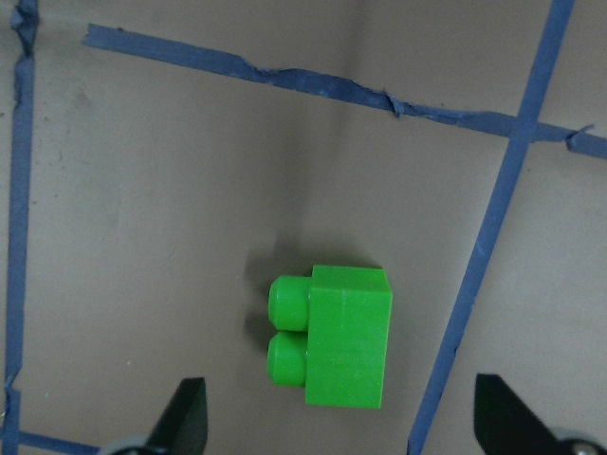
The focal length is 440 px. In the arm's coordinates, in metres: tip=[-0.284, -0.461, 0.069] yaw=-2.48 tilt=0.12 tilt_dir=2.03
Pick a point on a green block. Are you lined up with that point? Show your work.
Green block: pixel (337, 348)
Going straight down, the gripper lands at: (334, 334)
Error right in the image ~ 0.002 m
Error up in the image ~ -0.007 m
Image right, in the arm's axes = (cos(yaw), sin(yaw)) = (cos(-2.48), sin(-2.48)) = (-0.789, -0.614)
Image up, in the arm's axes = (-sin(yaw), cos(yaw)) = (0.614, -0.789)
Move = error right * image right + error up * image up = 0.002 * (-0.789, -0.614) + (-0.007) * (0.614, -0.789) = (-0.006, 0.004) m
New position = tip + move = (-0.284, -0.461) + (-0.006, 0.004) = (-0.290, -0.457) m
Length of the move = sqrt((-0.006)**2 + 0.004**2) = 0.007 m
Lined up (within 0.02 m)? 0.007 < 0.02, so yes
